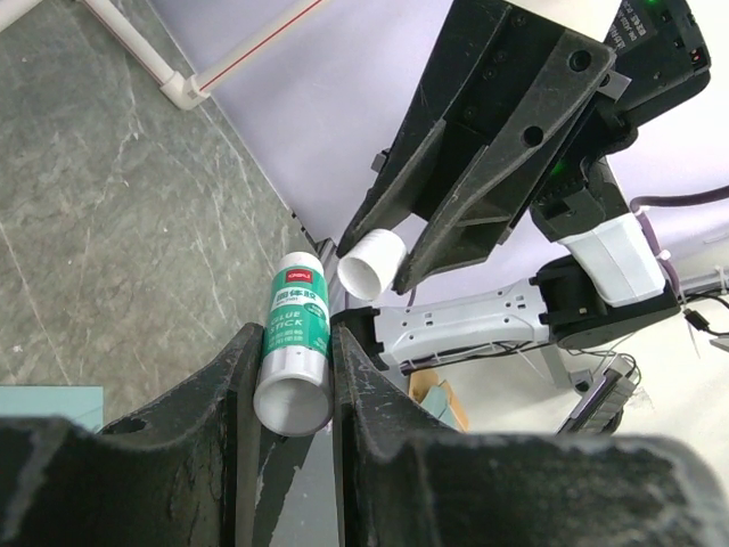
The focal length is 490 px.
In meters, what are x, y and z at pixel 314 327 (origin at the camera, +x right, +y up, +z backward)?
(-0.014, -0.015, -0.132)

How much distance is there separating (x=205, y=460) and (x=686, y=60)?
298 millimetres

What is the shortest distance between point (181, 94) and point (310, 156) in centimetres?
24.7

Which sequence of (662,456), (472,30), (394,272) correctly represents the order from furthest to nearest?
1. (472,30)
2. (394,272)
3. (662,456)

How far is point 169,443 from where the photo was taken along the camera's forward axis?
6.1 centimetres

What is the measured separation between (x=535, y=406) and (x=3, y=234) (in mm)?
1186

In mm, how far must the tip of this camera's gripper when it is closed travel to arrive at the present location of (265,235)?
613

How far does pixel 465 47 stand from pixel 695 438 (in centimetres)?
144.1

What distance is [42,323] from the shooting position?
404mm

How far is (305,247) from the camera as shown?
83.2cm

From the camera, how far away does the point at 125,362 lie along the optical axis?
18.22 inches

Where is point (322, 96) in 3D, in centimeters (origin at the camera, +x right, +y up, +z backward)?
(-6.6, 27.6, -76.5)

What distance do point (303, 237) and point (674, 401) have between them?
1.007 m

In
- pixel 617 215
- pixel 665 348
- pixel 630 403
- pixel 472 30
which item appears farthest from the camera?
pixel 630 403

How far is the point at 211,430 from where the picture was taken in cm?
7.4

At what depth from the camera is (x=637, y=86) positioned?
0.271 meters

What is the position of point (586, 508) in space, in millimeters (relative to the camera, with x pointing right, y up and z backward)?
(14, -15, -32)

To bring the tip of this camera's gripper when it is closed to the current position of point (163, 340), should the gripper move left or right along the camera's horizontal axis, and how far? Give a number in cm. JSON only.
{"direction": "left", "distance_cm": 19.7}

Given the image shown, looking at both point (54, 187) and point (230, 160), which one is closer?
point (54, 187)

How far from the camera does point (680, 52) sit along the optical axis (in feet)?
0.851

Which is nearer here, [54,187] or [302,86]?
[54,187]

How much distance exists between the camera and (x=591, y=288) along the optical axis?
535mm

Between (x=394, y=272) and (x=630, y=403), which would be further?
(x=630, y=403)

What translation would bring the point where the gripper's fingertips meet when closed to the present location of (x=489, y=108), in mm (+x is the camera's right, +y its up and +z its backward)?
(75, 92, -78)

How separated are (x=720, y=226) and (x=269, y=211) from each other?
722 millimetres

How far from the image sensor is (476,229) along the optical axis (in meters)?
0.226

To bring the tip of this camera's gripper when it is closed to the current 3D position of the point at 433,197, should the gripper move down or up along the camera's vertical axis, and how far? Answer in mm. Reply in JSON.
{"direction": "up", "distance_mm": 55}
